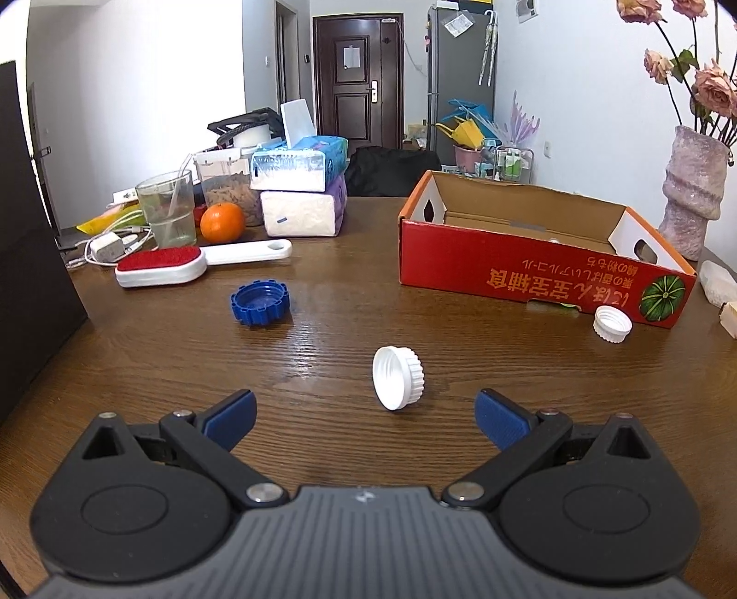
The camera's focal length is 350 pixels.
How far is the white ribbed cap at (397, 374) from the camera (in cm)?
22.0
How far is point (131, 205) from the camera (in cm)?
50.6
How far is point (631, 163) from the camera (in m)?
0.873
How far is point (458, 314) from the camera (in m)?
0.309
